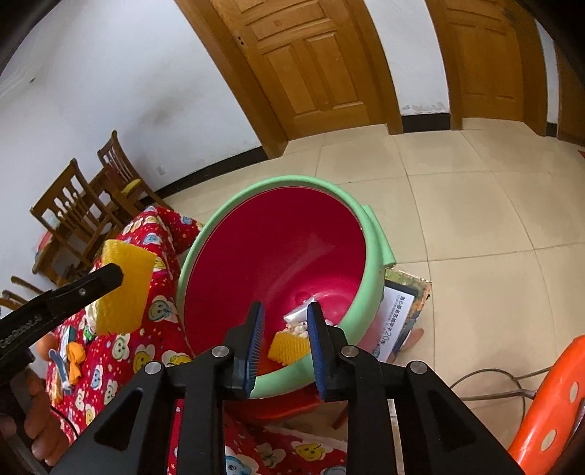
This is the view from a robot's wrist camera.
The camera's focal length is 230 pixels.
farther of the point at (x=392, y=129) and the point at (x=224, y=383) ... the point at (x=392, y=129)
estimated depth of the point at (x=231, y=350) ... 7.9 centimeters
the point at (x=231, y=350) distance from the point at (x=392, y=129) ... 154.1 centimeters
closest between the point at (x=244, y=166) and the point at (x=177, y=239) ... the point at (x=177, y=239)
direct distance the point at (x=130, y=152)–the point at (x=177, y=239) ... 203.9 centimeters
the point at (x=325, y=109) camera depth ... 138.8 centimeters
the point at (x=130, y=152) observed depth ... 171.0 centimeters
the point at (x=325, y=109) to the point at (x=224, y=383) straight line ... 171.9 centimeters
